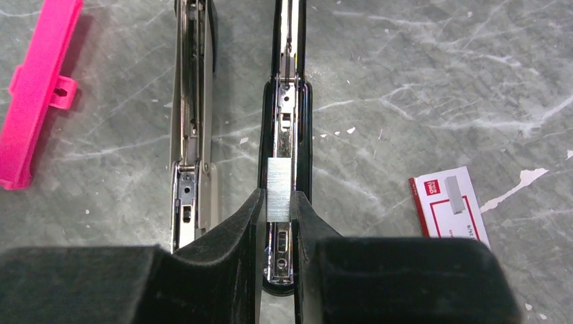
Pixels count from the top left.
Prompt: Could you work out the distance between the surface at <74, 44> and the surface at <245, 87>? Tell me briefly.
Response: Best guess: 15.2cm.

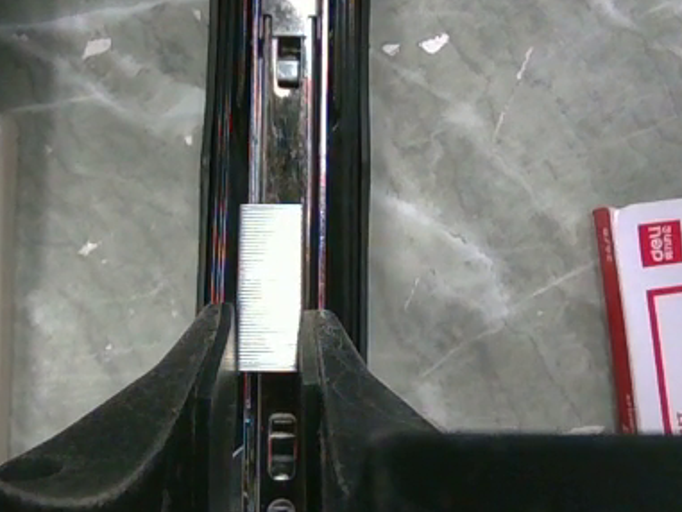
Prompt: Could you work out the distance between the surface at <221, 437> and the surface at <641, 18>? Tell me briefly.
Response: Best guess: 14.8cm.

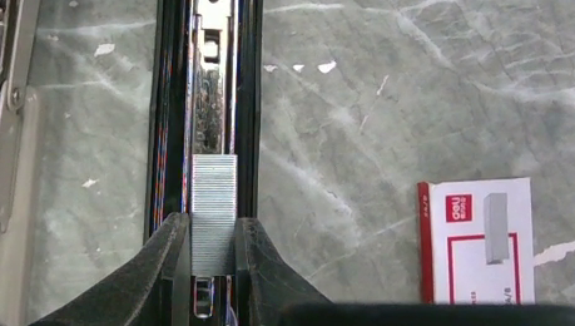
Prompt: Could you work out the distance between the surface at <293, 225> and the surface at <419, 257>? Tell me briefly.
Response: Best guess: 5.0cm.

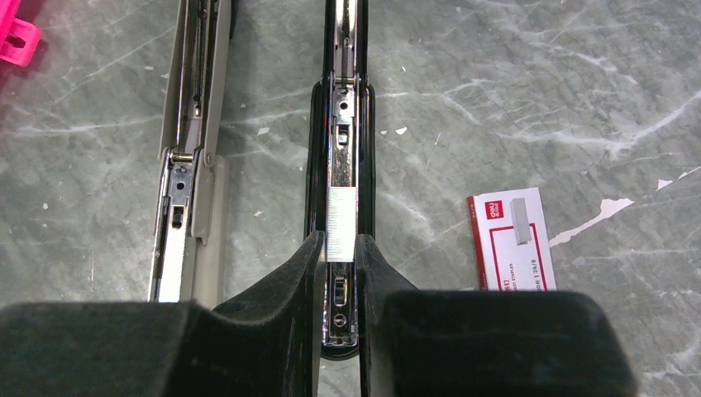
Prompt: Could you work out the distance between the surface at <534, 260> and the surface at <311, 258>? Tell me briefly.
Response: Best guess: 14.4cm.

